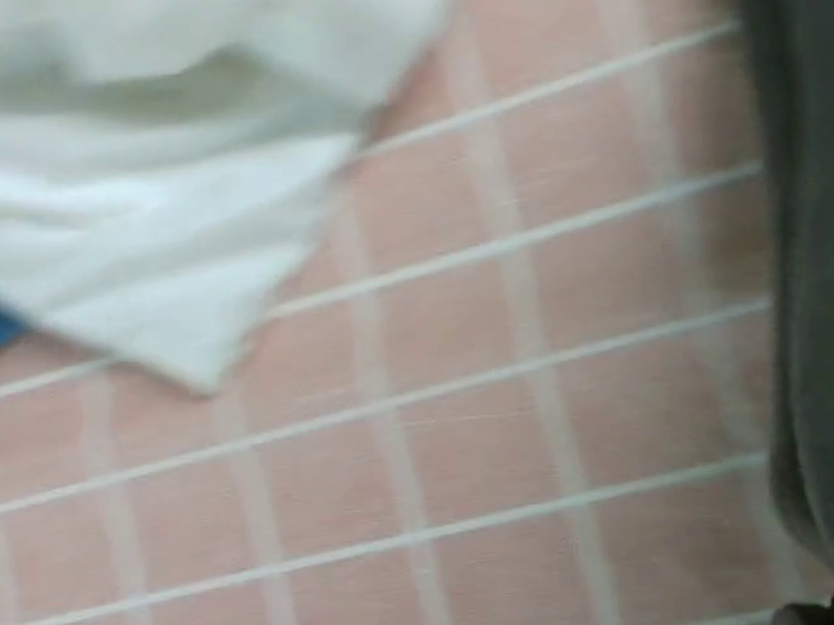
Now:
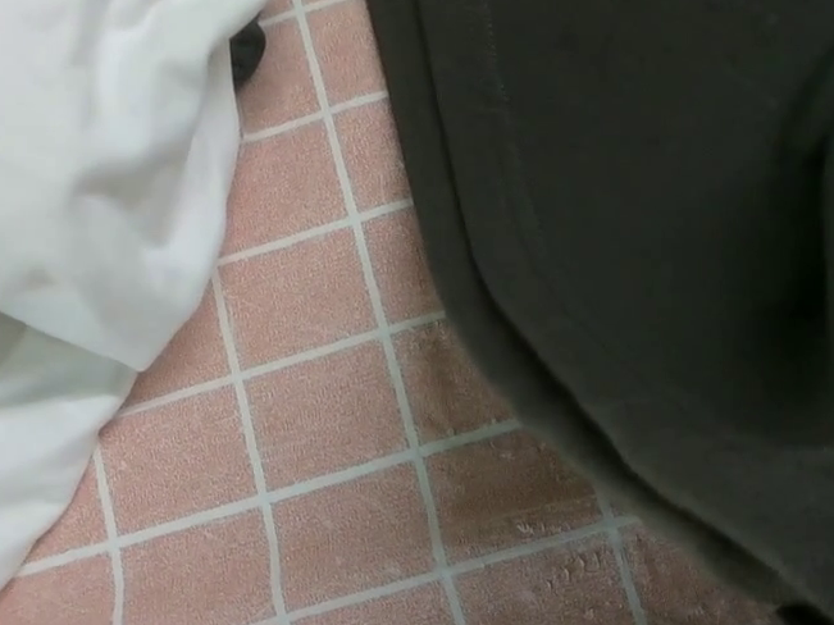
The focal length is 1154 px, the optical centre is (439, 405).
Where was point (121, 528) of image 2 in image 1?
[372, 269]
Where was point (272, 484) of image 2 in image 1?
[525, 224]
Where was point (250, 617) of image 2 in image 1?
[506, 360]
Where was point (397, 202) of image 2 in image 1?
out of view
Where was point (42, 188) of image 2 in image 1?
out of view
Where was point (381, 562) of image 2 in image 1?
[641, 305]
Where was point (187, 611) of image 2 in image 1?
[439, 353]
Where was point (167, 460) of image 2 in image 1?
[413, 198]
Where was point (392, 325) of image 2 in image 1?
[655, 44]
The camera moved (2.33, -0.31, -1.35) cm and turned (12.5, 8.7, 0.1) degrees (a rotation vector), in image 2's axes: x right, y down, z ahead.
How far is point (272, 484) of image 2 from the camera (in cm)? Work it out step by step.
In image 1: (525, 224)
Lens distortion: small
Without the rotation = (525, 224) rotated by (-12.5, -8.7, -0.1) degrees = (349, 478)
Parallax in x = 349 − 272 = 77 px
Pixels from centre = 349 − 439 = -90 px
Depth = (focal length × move right − pixels from centre × move ahead) ÷ parallax = (1154 × 2.33 − (-90) × (-1.35)) ÷ 77 = (2688.82 − 121.5) ÷ 77 = 2567.32 ÷ 77 = 33.3 cm
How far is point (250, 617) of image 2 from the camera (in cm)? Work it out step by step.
In image 1: (506, 360)
Lens distortion: small
Without the rotation = (506, 360) rotated by (-12.5, -8.7, -0.1) degrees = (329, 615)
Parallax in x = 329 − 250 = 79 px
Pixels from centre = 329 − 439 = -110 px
Depth = (focal length × move right − pixels from centre × move ahead) ÷ parallax = (1154 × 2.33 − (-110) × (-1.35)) ÷ 79 = (2688.82 − 148.5) ÷ 79 = 2540.32 ÷ 79 = 32.2 cm
